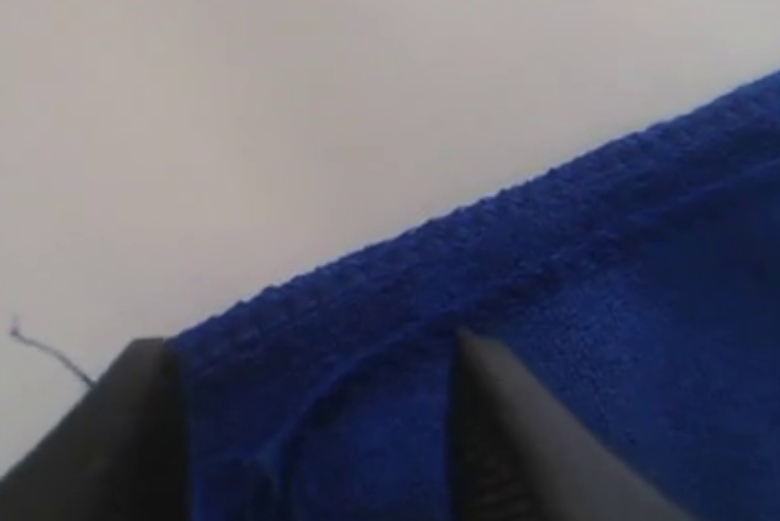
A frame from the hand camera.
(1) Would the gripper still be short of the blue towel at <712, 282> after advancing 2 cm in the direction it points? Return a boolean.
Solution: True
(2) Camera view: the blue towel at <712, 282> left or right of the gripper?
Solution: Right.
